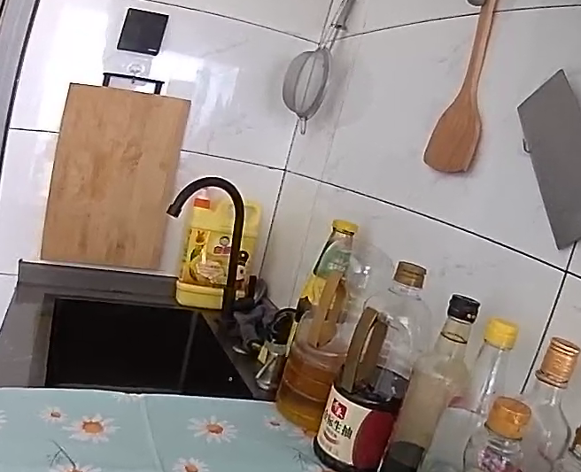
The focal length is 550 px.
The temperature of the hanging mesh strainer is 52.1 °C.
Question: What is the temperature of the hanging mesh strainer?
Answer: 52.1 °C

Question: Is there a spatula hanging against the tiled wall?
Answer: Yes, there is.

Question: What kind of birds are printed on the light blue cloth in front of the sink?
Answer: The light blue cloth is printed with daisy-like flowers, not birds.

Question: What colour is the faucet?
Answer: Black

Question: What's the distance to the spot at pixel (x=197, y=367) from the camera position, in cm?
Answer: 107.3

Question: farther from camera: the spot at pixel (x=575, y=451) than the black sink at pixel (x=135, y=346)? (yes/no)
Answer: No

